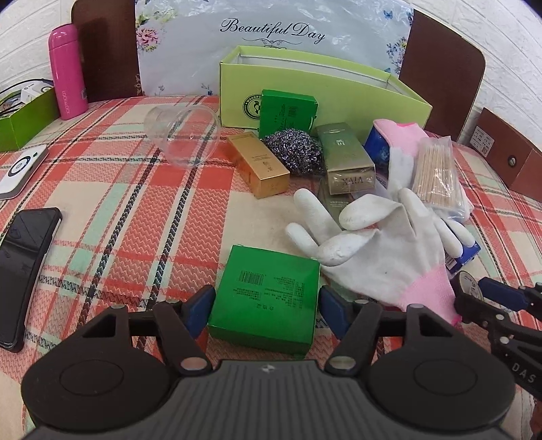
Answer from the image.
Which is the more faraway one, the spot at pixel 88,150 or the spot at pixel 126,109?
spot at pixel 126,109
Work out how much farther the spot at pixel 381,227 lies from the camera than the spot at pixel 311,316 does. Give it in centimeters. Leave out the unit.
3.9
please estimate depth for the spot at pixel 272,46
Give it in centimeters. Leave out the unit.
34.2
